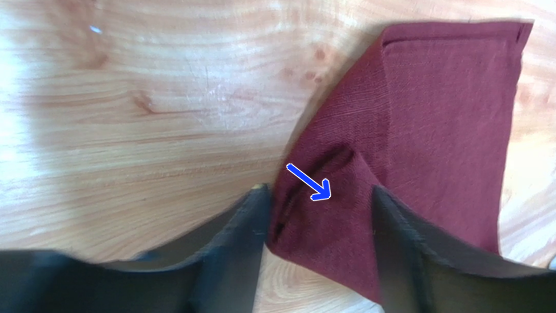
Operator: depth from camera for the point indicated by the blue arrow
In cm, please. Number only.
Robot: 17
